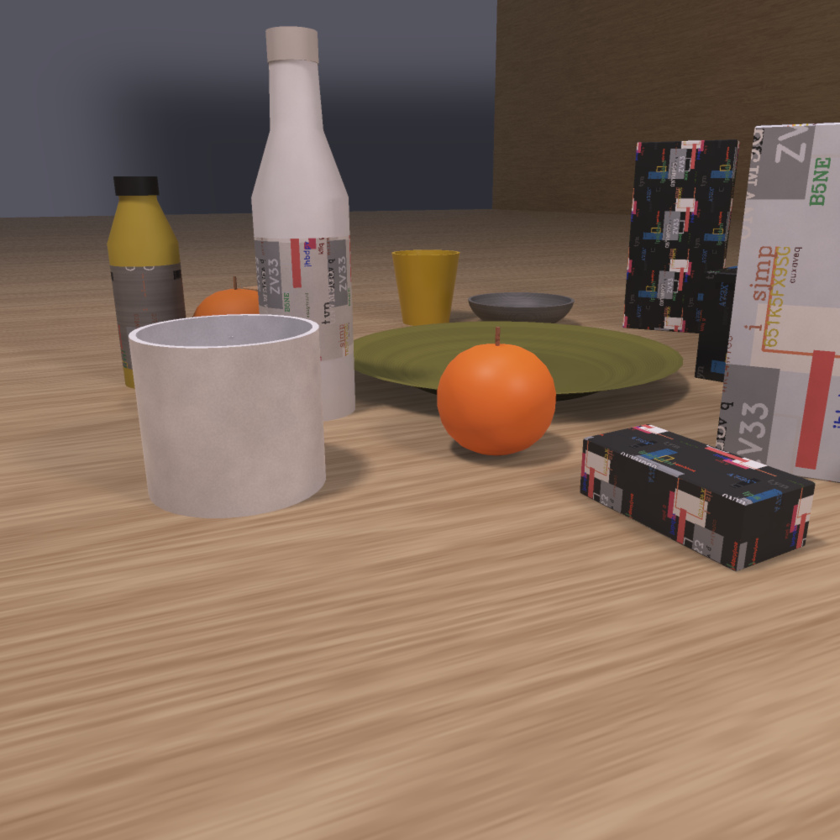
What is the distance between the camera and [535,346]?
0.659 metres

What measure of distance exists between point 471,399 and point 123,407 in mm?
263

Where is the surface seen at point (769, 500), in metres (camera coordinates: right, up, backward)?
(0.134, -0.031, -0.282)

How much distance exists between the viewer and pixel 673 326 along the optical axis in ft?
2.492

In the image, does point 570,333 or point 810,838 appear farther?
point 570,333

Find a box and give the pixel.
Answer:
[698,494]

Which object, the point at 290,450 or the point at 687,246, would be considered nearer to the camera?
the point at 290,450

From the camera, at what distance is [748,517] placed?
0.278 m

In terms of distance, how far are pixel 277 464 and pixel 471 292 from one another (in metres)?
0.761

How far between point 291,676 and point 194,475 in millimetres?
132

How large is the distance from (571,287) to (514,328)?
451 millimetres

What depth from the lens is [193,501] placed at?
333 millimetres

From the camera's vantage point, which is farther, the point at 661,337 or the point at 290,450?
the point at 661,337

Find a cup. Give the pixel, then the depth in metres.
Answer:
(425, 285), 0.779 metres

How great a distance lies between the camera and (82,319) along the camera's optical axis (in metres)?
0.853

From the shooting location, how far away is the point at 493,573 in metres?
0.285

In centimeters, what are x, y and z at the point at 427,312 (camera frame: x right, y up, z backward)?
(0.8, 11.7, -79.2)

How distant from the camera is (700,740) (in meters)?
0.198

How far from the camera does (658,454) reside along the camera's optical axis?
32.7cm
